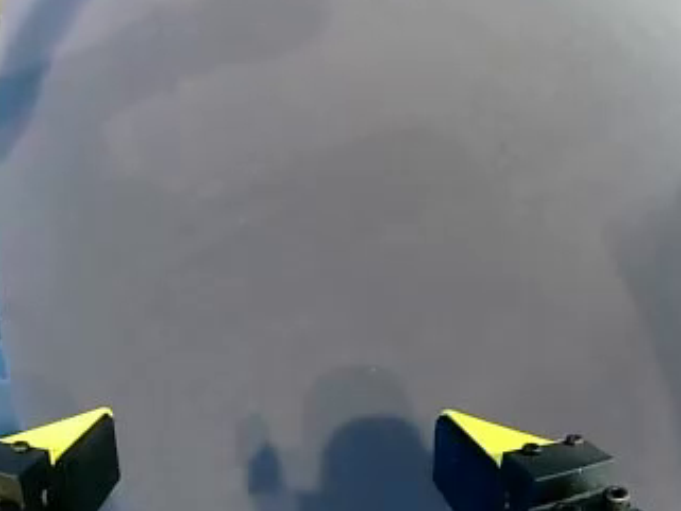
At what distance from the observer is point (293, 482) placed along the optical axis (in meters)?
0.272

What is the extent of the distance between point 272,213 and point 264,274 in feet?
0.158

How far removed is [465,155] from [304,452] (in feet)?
0.823

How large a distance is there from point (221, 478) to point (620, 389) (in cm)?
29.8

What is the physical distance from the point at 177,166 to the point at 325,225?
0.137 m

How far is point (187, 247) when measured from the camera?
327 mm

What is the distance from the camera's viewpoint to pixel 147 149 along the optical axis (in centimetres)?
35.7

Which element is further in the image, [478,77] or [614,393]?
[478,77]

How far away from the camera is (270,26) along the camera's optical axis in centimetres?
39.4

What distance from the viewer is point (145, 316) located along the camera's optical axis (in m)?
0.311

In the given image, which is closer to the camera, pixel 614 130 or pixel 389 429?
pixel 389 429

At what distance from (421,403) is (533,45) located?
343 millimetres

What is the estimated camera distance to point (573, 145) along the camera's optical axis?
340 mm

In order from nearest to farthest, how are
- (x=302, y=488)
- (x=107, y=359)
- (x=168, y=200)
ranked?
(x=302, y=488), (x=107, y=359), (x=168, y=200)

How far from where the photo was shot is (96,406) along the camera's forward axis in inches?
11.43

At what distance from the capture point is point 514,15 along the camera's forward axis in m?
0.388

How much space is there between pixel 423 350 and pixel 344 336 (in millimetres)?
55

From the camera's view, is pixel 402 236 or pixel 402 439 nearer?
pixel 402 439

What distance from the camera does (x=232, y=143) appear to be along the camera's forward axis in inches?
13.92

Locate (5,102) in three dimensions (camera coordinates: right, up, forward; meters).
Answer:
(-0.391, 0.186, 0.397)

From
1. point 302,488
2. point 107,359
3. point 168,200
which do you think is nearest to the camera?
point 302,488

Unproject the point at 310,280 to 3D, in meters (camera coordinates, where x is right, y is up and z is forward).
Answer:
(-0.021, -0.018, 0.315)

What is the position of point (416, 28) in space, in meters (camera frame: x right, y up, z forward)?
(0.079, 0.215, 0.384)
